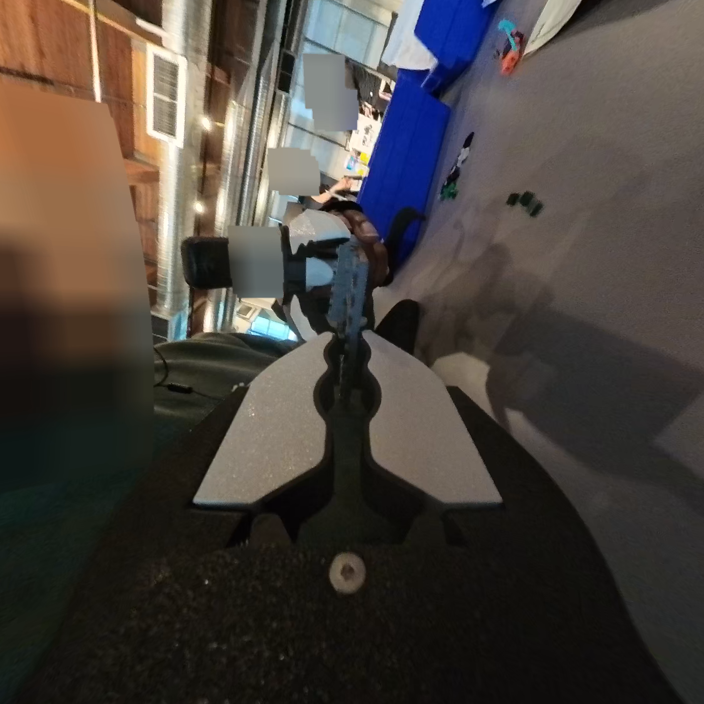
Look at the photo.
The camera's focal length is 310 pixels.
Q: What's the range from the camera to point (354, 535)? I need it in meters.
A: Estimated at 0.213 meters.
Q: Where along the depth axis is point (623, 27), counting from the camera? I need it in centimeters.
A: I'd say 18.1 centimeters.
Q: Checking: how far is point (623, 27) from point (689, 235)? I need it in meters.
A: My estimate is 0.163 meters.
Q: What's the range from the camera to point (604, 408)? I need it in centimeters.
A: About 12.1 centimeters from the camera.
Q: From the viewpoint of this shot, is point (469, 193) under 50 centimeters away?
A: yep
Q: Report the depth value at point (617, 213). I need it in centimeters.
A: It's about 14.4 centimeters away.
